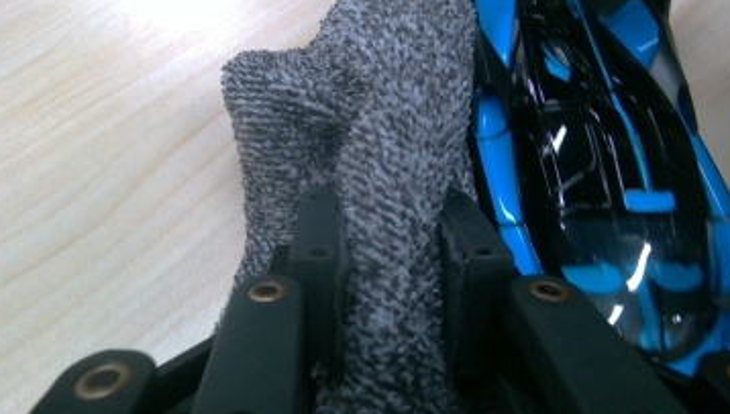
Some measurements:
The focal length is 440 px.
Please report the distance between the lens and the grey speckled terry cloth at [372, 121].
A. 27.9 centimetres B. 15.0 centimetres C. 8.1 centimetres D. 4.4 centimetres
C
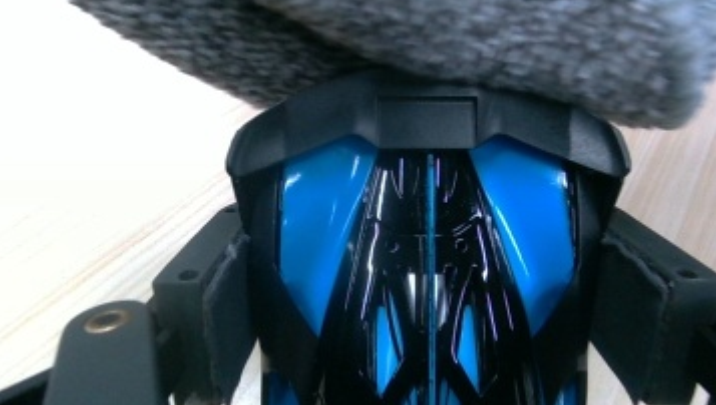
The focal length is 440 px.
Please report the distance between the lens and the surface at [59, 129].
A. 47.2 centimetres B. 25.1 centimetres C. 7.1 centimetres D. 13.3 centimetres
B
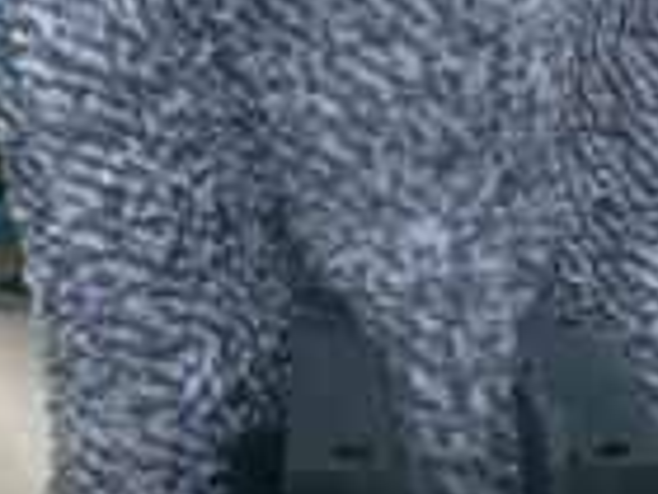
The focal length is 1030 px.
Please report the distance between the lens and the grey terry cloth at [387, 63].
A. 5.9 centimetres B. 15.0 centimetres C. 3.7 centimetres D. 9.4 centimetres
D
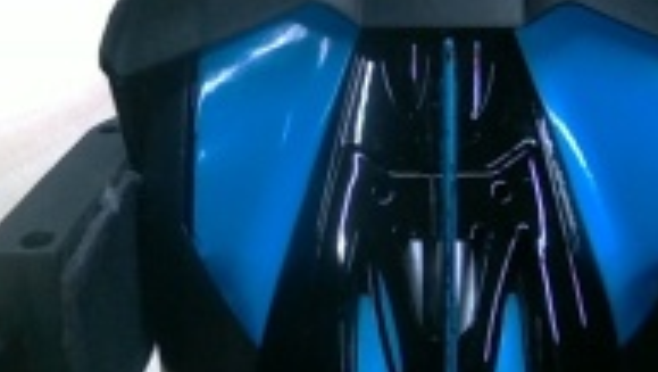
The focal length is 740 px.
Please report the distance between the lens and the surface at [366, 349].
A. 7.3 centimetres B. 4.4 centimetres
A
